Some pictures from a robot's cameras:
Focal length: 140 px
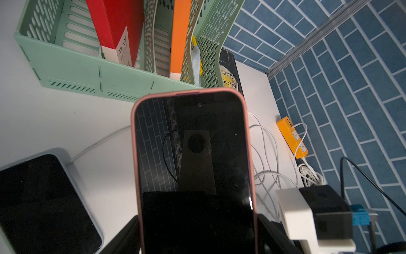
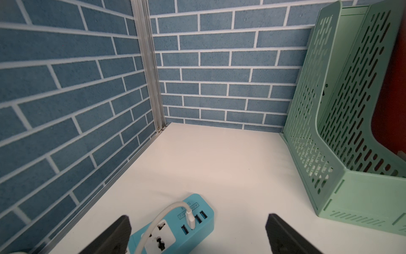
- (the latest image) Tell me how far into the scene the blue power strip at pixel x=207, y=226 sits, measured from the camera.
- Roughly 194 mm from the viewpoint.
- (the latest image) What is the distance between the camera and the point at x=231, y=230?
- I'd say 206 mm.
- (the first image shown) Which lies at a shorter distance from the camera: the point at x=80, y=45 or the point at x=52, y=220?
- The point at x=52, y=220 is closer.
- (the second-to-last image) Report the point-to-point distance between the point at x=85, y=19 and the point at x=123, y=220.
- Just about 385 mm.
